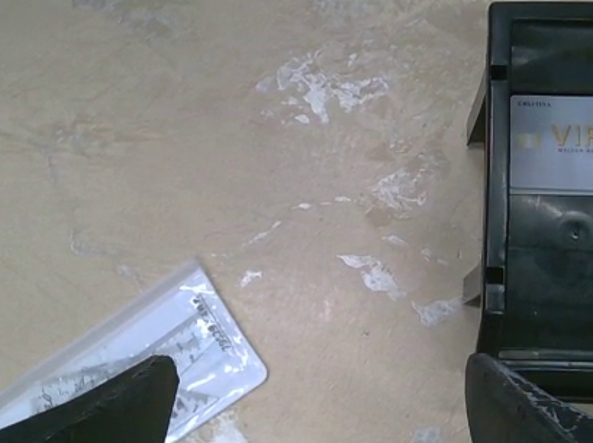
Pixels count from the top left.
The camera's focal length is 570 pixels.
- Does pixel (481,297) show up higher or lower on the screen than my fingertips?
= higher
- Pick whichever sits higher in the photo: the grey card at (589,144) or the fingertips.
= the grey card at (589,144)
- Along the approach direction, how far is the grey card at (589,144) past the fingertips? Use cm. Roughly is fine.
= 18
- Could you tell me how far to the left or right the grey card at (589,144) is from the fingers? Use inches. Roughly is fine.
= 6 right
